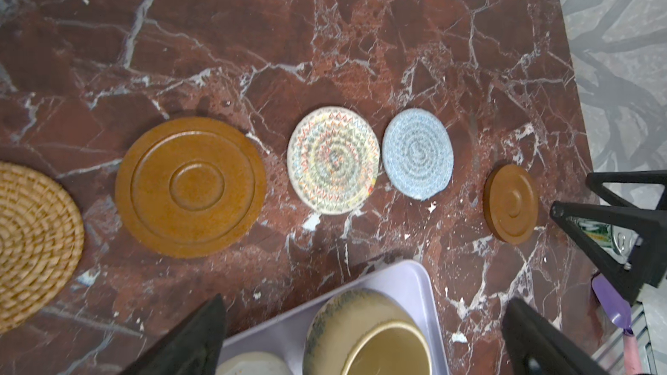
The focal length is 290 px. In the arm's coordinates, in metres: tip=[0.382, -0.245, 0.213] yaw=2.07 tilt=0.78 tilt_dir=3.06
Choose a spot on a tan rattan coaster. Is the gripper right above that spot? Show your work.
Tan rattan coaster: pixel (39, 249)
Going straight down, the gripper lands at: (261, 240)
Offset right in the picture: about -0.148 m
Offset up in the picture: about 0.003 m
Picture right, in the arm's axes = (cos(yaw), sin(yaw)) = (cos(2.07), sin(2.07)) = (-0.479, 0.878)
Picture up, in the arm's axes = (-sin(yaw), cos(yaw)) = (-0.878, -0.479)
Move = offset right * picture right + offset up * picture up = -0.148 * (-0.479, 0.878) + 0.003 * (-0.878, -0.479) = (0.068, -0.131) m
New position = tip + move = (0.382, -0.245) + (0.068, -0.131) = (0.450, -0.376) m
Length of the move = sqrt(0.068^2 + (-0.131)^2) = 0.148 m
Lined up (within 0.02 m)? 0.148 >= 0.02, so no
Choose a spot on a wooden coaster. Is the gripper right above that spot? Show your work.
Wooden coaster: pixel (190, 183)
Going straight down, the gripper lands at: (261, 240)
Offset right in the picture: about -0.061 m
Offset up in the picture: about 0.048 m
Picture right, in the arm's axes = (cos(yaw), sin(yaw)) = (cos(2.07), sin(2.07)) = (-0.479, 0.878)
Picture up, in the arm's axes = (-sin(yaw), cos(yaw)) = (-0.878, -0.479)
Move = offset right * picture right + offset up * picture up = -0.061 * (-0.479, 0.878) + 0.048 * (-0.878, -0.479) = (-0.013, -0.077) m
New position = tip + move = (0.382, -0.245) + (-0.013, -0.077) = (0.369, -0.322) m
Length of the move = sqrt((-0.013)^2 + (-0.077)^2) = 0.078 m
Lined up (within 0.02 m)? 0.078 >= 0.02, so no
